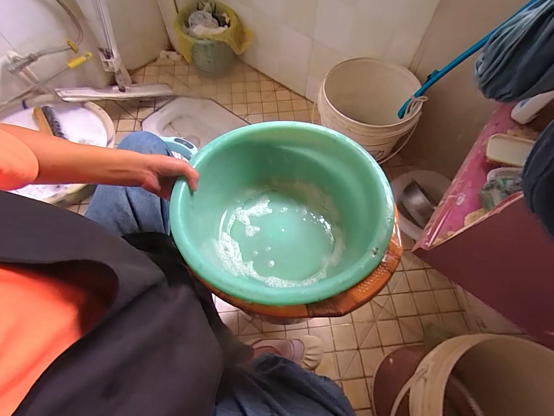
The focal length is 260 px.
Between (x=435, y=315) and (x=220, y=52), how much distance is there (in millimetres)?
1342

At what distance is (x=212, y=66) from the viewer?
4.257ft

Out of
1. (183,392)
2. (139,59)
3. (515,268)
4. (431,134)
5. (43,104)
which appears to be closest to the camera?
(183,392)

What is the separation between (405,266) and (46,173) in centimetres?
96.4

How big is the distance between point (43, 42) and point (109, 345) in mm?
1315

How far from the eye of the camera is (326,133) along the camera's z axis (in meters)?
0.520

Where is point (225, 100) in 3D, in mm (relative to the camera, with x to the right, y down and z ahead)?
(-258, -534, 1309)

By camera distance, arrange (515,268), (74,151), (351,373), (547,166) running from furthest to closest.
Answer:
(351,373) → (515,268) → (74,151) → (547,166)

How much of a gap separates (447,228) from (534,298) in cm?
18.2

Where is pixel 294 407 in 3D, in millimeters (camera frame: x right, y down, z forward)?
(27, 296, 392)

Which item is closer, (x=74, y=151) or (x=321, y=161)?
(x=74, y=151)

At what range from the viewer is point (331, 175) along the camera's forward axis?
57.2 cm

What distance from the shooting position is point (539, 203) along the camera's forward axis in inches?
7.83

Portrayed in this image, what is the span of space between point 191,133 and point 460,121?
1219mm

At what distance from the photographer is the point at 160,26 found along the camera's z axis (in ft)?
4.363

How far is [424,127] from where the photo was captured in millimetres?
1218

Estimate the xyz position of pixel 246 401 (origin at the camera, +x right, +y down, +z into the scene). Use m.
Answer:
(-0.045, 0.288, 0.392)

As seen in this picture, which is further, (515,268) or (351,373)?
(351,373)

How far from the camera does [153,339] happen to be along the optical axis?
25.7 cm

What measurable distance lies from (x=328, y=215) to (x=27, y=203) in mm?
469

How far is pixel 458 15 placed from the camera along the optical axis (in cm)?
81.7

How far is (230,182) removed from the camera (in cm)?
58.6
